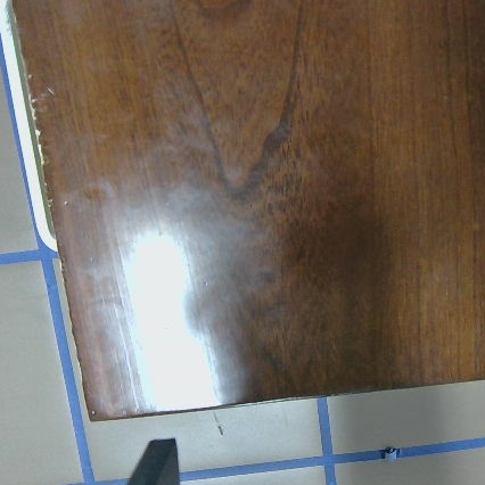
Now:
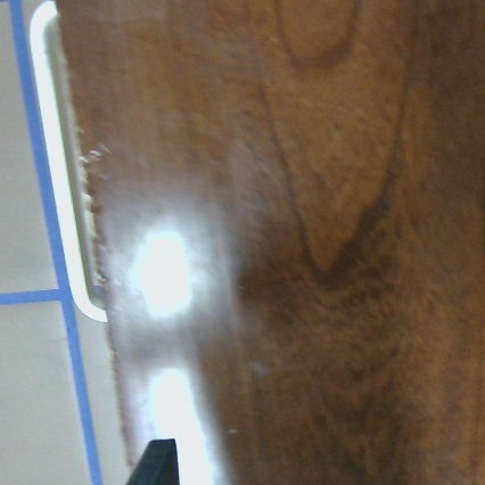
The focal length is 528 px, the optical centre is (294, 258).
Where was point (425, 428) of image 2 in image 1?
[331, 322]
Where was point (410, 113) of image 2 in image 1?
[301, 51]
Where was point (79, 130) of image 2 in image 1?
[30, 77]
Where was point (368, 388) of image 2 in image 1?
[281, 288]
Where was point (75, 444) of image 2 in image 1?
[59, 393]
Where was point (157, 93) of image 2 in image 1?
[92, 42]
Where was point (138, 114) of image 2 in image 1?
[77, 60]
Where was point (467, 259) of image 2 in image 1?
[357, 174]
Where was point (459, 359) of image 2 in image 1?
[356, 260]
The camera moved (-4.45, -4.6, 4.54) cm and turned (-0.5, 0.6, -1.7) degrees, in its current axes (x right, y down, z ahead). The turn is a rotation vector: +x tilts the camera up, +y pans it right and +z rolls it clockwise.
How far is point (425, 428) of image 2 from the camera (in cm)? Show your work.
In image 1: (331, 322)
Lens distortion: small
With the camera's turn undone = (331, 322) rotated by (0.5, -0.6, 1.7) degrees = (324, 318)
Disparity in y = 318 − 428 = -110 px
Pixels from centre = 318 − 258 = 60 px
Depth = (focal length × move down − pixels from centre × move ahead) ÷ disparity = (528 × (-4.6) − 60 × 4.54) ÷ (-110) = (-2428.8 − 272.4) ÷ (-110) = -2701.2 ÷ (-110) = 24.6 cm
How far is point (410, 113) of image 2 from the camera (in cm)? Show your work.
In image 1: (301, 51)
Lens distortion: small
With the camera's turn undone = (301, 51) rotated by (0.5, -0.6, 1.7) degrees = (302, 46)
Disparity in x = 302 − 410 = -108 px
Pixels from centre = 302 − 294 = 8 px
Depth = (focal length × move right − pixels from centre × move ahead) ÷ disparity = (528 × (-4.45) − 8 × 4.54) ÷ (-108) = (-2349.6 − 36.32) ÷ (-108) = -2385.92 ÷ (-108) = 22.1 cm
